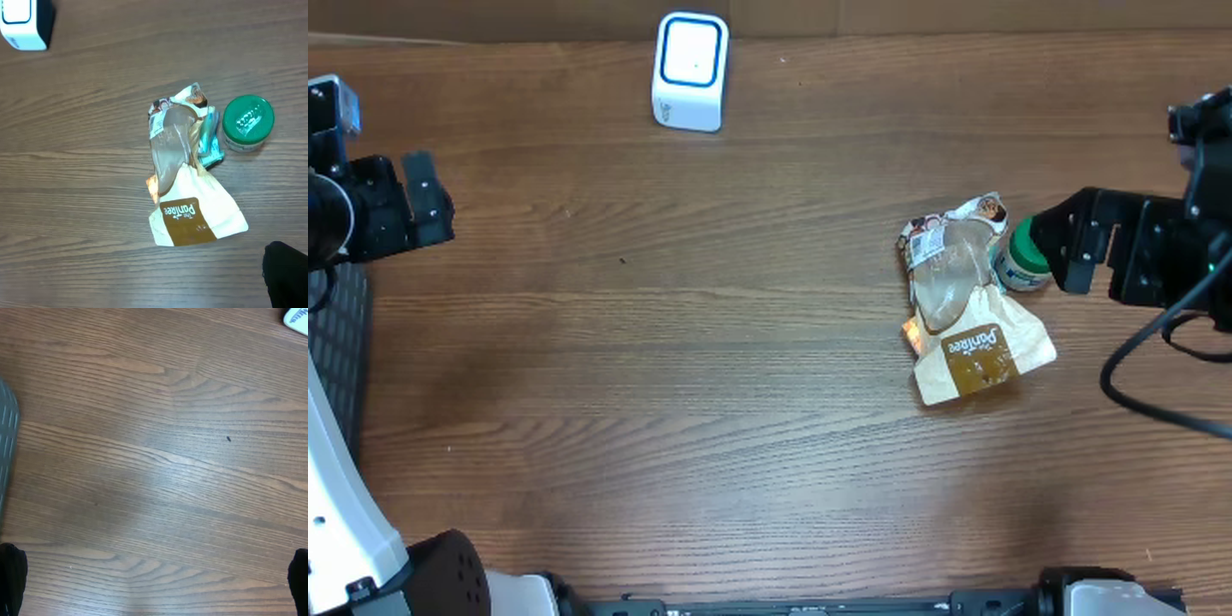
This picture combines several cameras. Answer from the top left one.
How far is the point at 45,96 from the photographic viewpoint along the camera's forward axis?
0.557 m

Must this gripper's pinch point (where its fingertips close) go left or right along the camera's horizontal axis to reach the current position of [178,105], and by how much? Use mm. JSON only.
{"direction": "right", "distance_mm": 41}

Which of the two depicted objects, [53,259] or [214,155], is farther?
[53,259]

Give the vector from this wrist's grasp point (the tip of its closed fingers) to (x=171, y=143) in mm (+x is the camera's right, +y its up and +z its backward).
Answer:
(31, 49, -295)

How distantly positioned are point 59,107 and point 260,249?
0.437 meters

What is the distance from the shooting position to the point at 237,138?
0.380m

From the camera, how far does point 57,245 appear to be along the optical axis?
49.4 centimetres

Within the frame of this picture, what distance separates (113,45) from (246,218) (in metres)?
0.399

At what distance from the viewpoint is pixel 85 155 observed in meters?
0.513

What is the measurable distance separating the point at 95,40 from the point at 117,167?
26.9cm

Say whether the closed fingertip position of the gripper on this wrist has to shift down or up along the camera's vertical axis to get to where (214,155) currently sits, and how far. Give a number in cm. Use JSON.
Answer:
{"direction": "up", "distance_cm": 3.3}

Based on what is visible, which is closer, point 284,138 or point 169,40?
point 284,138

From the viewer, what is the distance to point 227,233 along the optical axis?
363mm

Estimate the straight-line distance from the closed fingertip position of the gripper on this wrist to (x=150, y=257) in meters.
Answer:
0.386

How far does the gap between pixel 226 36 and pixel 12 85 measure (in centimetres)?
44.8

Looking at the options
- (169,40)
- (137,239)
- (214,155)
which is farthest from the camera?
(169,40)

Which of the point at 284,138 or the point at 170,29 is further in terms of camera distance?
the point at 170,29

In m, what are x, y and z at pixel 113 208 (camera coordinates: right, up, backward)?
(-0.072, -0.095, -0.484)

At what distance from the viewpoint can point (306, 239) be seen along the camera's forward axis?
416 millimetres

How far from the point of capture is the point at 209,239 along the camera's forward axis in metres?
0.377

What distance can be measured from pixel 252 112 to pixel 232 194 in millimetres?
137

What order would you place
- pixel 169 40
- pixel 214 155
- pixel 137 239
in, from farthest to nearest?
pixel 169 40
pixel 137 239
pixel 214 155

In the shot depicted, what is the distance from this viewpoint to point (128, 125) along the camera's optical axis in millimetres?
506

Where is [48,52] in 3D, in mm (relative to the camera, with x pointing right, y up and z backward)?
(-227, 218, -576)

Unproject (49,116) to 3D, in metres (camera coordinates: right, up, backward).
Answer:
(-0.213, 0.077, -0.547)

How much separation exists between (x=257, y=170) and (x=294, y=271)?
1.261 ft

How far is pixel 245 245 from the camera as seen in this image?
0.430 metres
